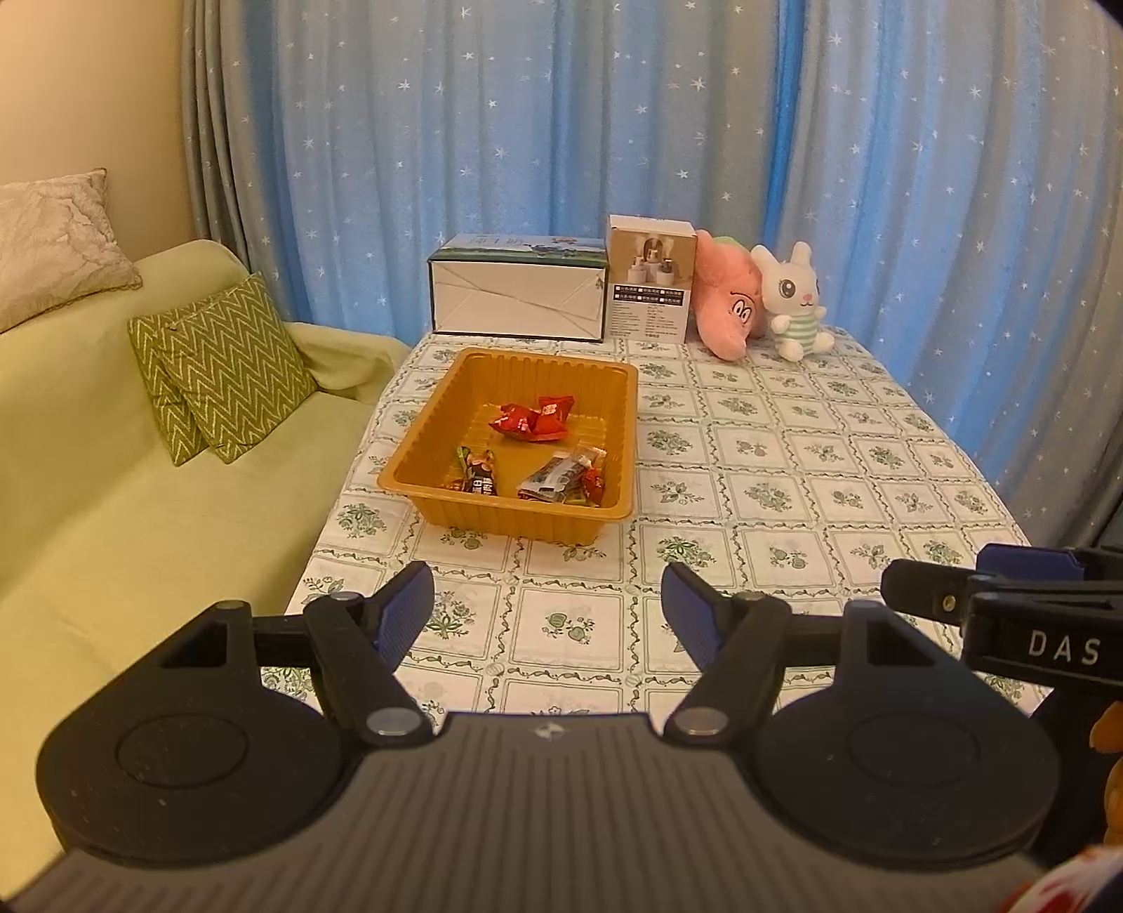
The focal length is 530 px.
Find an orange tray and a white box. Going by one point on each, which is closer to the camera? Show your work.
Orange tray: pixel (485, 378), depth ≈ 63.7 cm
White box: pixel (489, 283), depth ≈ 77.2 cm
Depths: 63.7 < 77.2
Answer: orange tray
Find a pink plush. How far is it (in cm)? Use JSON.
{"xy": [727, 277], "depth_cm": 77.4}
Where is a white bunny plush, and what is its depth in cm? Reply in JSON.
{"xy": [789, 286], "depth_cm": 73.4}
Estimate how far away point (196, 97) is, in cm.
101.5
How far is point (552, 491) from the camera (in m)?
0.468
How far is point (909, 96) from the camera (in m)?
0.671
